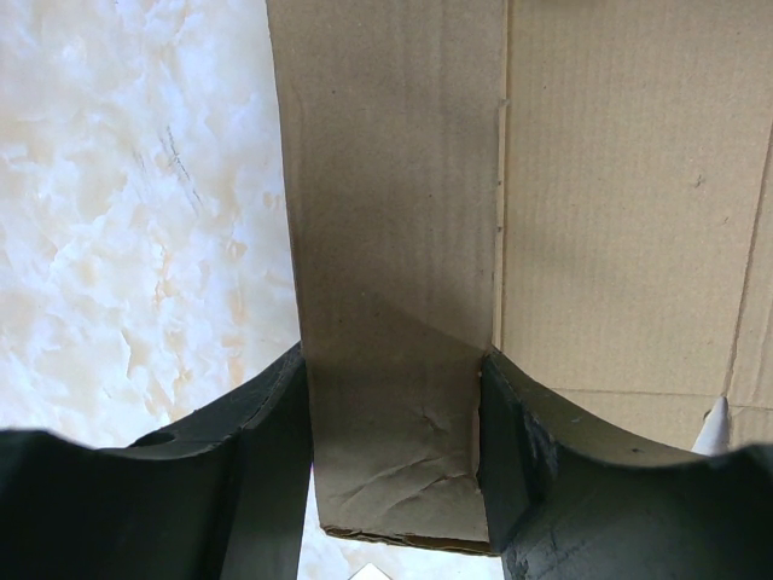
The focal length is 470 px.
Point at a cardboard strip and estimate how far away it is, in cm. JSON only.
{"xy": [388, 85], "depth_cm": 9.9}
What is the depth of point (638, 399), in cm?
19.6
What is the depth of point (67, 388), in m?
0.258
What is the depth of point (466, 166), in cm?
10.4
